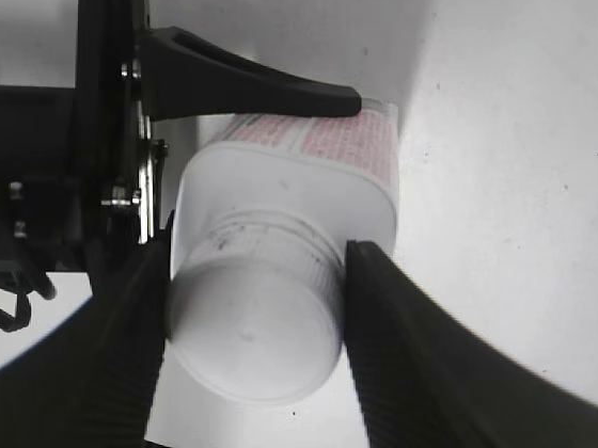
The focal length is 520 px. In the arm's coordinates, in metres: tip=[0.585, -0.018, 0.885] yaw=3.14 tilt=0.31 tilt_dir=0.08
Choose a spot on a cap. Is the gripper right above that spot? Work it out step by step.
Cap: pixel (251, 334)
Going straight down, the gripper lands at: (257, 282)
Gap right in the image ≈ 0.004 m
Gap up in the image ≈ -0.001 m
Image right, in the arm's axes = (cos(yaw), sin(yaw)) = (cos(3.14), sin(3.14)) = (-1.000, 0.002)
Image up, in the arm's axes = (-sin(yaw), cos(yaw)) = (-0.002, -1.000)
Move = gap right * image right + gap up * image up = 0.004 * (-1.000, 0.002) + (-0.001) * (-0.002, -1.000) = (-0.004, 0.001) m
New position = tip + move = (0.585, -0.018) + (-0.004, 0.001) = (0.581, -0.017) m
Length of the move = sqrt((-0.004)^2 + 0.001^2) = 0.004 m
Lined up (within 0.02 m)? 0.004 < 0.02, so yes
